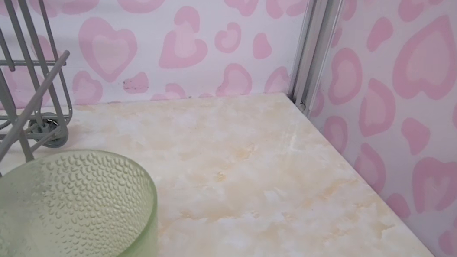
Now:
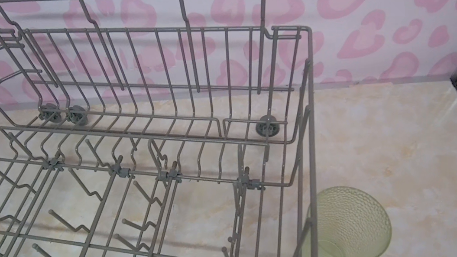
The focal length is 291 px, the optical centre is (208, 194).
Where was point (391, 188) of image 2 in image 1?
[225, 195]
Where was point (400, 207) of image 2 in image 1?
[236, 217]
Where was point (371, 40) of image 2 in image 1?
[193, 45]
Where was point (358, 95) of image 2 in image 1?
[189, 104]
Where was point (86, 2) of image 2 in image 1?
out of view
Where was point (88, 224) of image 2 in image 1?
out of view
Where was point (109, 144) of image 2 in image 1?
out of view
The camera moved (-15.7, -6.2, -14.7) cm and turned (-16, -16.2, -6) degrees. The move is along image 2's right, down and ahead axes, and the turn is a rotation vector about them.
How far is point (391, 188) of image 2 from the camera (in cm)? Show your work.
In image 1: (225, 195)
Lens distortion: small
With the camera's turn undone = (225, 195) rotated by (16, 16.2, 6) degrees = (319, 115)
Shift in y = 115 - 188 = -73 px
Pixels from centre = 115 - 194 = -79 px
Depth = (focal length × move down - pixels from centre × move ahead) / shift = (291 × (-6.2) - (-79) × (-14.7)) / (-73) = (-1804.2 - 1161.3) / (-73) = -2965.5 / (-73) = 40.6 cm
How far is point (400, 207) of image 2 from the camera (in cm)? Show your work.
In image 1: (236, 217)
Lens distortion: small
With the camera's turn undone = (236, 217) rotated by (16, 16.2, 6) degrees = (327, 141)
Shift in x = 327 - 400 = -73 px
Pixels from centre = 327 - 208 = 119 px
Depth = (focal length × move right - pixels from centre × move ahead) / shift = (291 × (-15.7) - 119 × (-14.7)) / (-73) = (-4568.7 - (-1749.3)) / (-73) = -2819.4 / (-73) = 38.6 cm
